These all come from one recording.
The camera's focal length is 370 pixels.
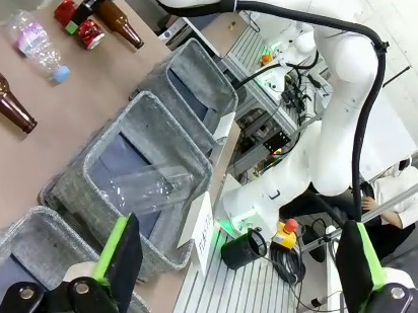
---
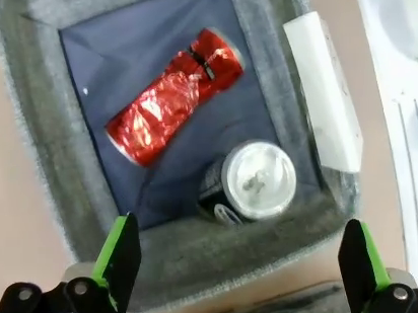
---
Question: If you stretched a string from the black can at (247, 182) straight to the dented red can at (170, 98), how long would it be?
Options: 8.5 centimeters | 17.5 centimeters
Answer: 8.5 centimeters

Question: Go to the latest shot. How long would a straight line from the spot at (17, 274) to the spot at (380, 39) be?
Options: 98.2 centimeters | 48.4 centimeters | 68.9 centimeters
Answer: 48.4 centimeters

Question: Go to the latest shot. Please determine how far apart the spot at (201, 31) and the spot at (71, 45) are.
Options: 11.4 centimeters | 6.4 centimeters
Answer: 11.4 centimeters

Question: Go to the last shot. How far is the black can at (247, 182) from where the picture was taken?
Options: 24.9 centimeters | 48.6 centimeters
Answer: 24.9 centimeters

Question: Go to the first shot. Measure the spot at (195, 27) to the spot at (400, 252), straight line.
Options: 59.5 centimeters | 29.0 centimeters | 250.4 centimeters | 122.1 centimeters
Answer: 250.4 centimeters

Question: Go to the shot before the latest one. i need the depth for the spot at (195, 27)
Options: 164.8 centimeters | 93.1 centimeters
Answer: 164.8 centimeters

